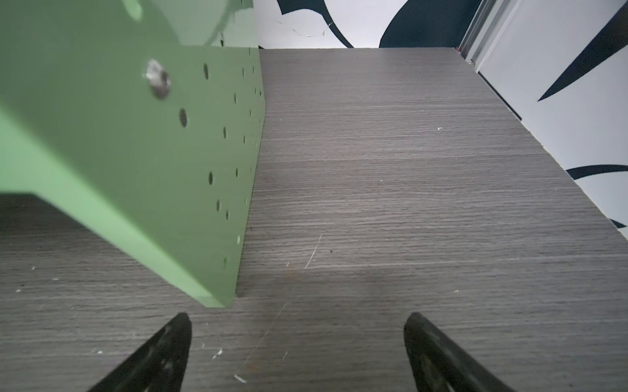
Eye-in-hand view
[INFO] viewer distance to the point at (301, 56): 13.5 in.
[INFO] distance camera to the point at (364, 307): 5.5 in.
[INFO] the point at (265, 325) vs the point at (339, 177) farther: The point at (339, 177).
